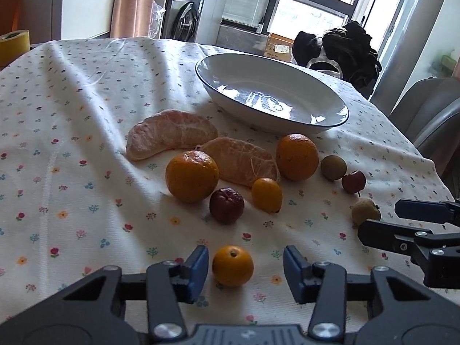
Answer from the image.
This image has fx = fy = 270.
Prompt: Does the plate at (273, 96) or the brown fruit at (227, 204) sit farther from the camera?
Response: the plate

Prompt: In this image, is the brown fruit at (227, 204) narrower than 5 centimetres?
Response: yes

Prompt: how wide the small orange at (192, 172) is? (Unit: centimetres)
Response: 3.9 centimetres

